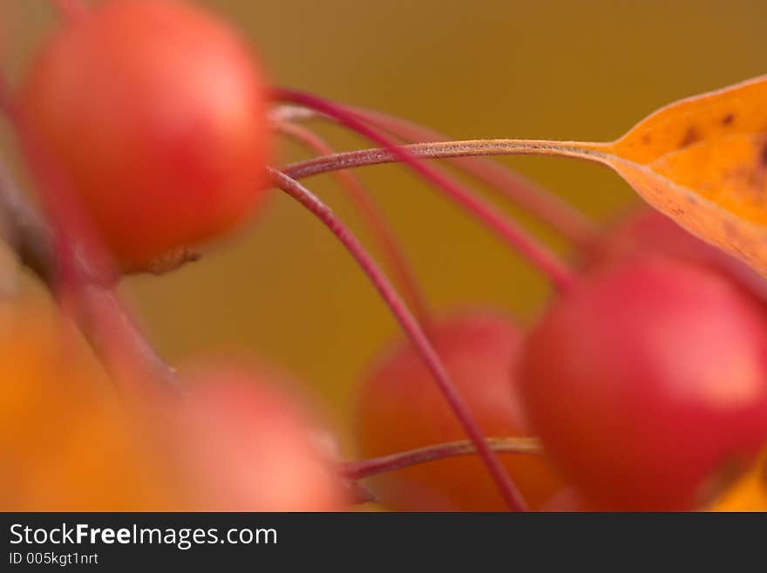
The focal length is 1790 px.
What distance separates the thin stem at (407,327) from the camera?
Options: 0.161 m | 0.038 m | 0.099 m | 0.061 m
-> 0.099 m
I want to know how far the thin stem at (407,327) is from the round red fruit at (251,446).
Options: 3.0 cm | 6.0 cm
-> 3.0 cm
